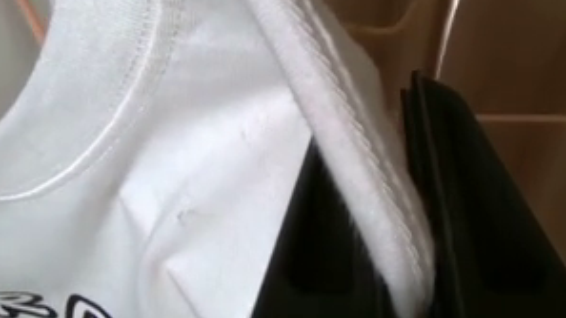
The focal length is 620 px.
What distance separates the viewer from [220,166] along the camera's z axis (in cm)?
16.7

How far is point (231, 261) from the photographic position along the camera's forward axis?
173mm

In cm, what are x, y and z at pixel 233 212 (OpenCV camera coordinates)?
(-1.3, 1.4, 16.8)

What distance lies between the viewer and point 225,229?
0.561ft

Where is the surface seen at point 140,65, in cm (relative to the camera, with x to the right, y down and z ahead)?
(-3.5, -2.4, 15.8)

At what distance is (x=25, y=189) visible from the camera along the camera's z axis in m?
0.20

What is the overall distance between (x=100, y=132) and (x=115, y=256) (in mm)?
50

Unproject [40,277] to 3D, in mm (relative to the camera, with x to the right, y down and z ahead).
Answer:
(-85, 42, 228)

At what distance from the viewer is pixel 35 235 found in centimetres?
21.1

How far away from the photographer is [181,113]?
0.543 ft

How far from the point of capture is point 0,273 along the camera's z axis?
234 millimetres

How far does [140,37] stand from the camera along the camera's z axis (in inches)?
6.01

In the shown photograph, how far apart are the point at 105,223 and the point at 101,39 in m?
0.07

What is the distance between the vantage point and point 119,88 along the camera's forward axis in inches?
6.46
